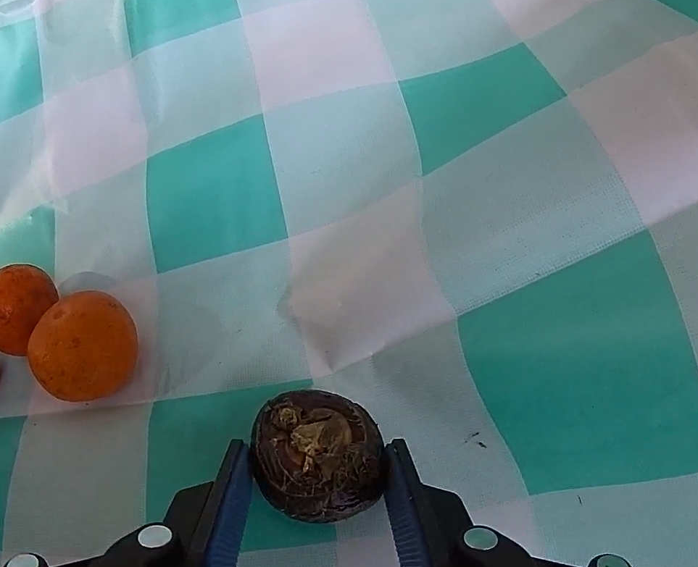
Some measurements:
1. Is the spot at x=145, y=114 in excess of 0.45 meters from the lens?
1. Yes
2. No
2. No
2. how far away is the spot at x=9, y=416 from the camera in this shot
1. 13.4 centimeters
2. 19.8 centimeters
1. 13.4 centimeters
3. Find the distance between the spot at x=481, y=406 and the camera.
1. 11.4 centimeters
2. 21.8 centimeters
1. 11.4 centimeters
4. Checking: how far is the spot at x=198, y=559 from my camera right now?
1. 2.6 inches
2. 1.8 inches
1. 2.6 inches
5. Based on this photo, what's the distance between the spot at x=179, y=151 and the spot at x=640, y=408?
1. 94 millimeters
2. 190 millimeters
2. 190 millimeters
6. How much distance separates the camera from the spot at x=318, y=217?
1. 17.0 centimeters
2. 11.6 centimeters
1. 17.0 centimeters
